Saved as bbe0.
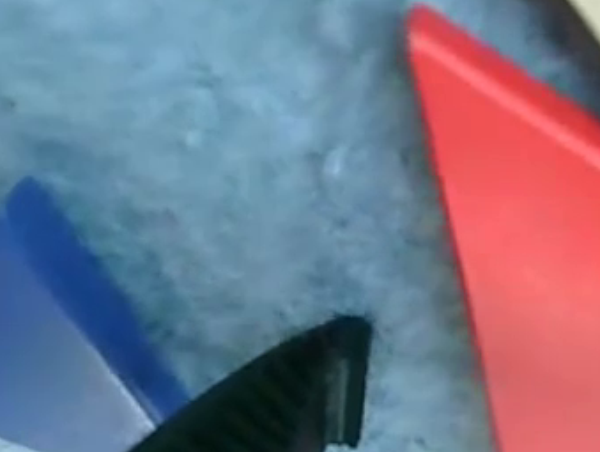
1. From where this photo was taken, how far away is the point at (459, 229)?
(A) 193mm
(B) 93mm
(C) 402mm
B
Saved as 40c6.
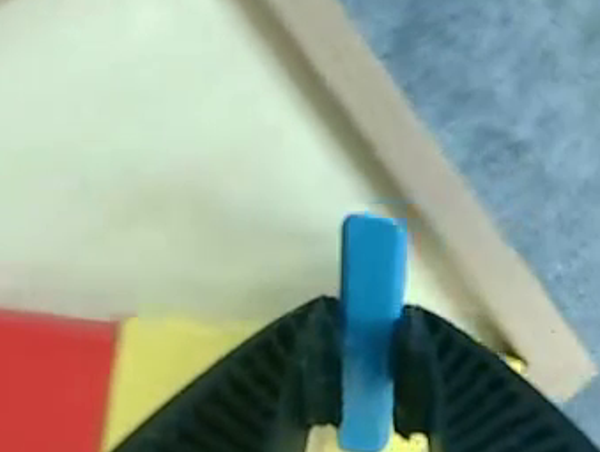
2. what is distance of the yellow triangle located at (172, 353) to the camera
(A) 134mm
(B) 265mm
A
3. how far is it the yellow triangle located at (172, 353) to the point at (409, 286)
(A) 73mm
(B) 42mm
B
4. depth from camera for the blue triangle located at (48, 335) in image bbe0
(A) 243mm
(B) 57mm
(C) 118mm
C
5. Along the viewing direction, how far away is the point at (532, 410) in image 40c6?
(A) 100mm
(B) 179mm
A
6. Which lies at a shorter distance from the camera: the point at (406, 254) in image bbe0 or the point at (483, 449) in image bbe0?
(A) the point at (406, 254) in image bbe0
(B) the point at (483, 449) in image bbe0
A
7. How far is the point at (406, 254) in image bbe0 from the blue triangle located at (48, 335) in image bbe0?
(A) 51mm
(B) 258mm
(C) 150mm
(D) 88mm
A
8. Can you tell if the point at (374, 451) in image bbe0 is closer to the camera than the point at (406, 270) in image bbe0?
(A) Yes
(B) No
B
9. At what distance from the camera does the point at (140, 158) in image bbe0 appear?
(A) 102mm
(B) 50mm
A
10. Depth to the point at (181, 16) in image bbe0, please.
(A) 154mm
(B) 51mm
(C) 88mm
C
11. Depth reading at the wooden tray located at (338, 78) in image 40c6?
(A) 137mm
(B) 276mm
A
